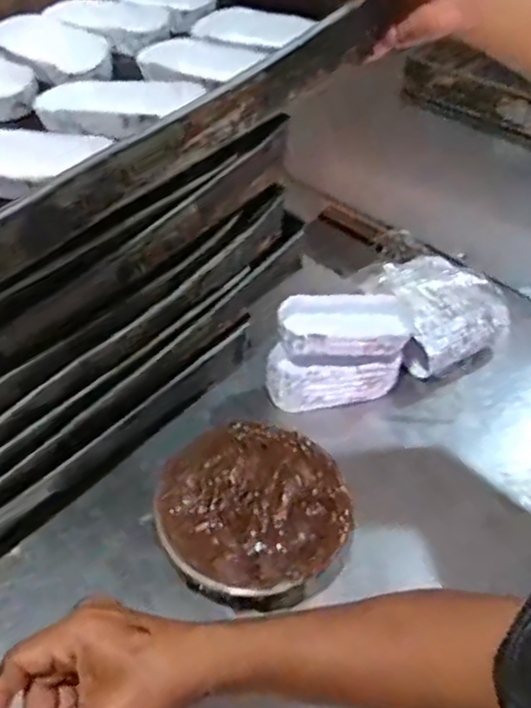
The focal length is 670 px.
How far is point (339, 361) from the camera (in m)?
0.731
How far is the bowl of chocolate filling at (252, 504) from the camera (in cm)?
65.3
